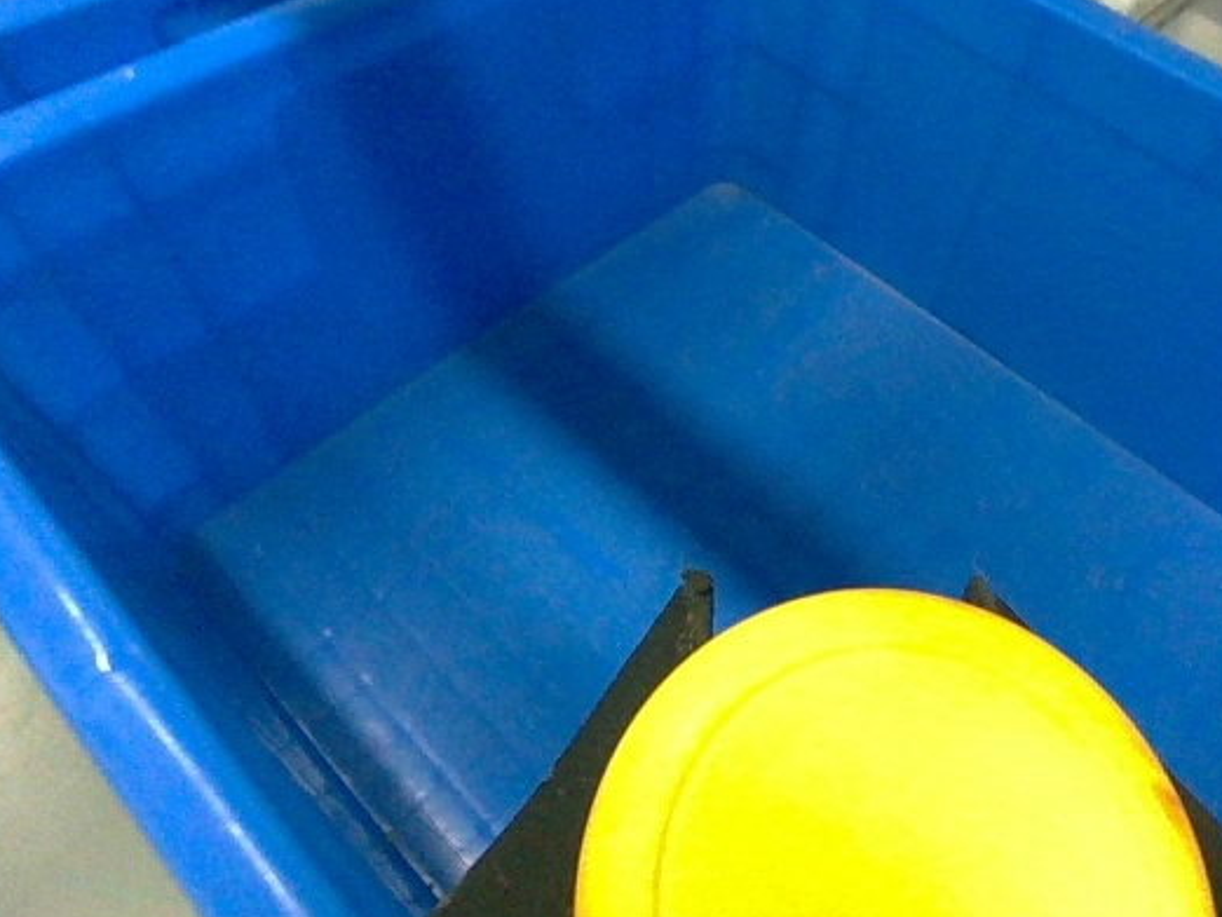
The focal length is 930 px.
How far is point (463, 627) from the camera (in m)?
0.334
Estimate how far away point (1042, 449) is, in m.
0.391
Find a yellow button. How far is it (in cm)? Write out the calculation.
Pixel: (897, 782)
Opposite edges: (611, 768), (1162, 768)
Apparent size = 1162 - 611 = 551 px
Physical size ≈ 3.8 cm
Distance = focal length · physical size / apparent size = 930 · 3.8 / 551 = 6.4 cm
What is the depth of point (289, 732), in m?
0.303
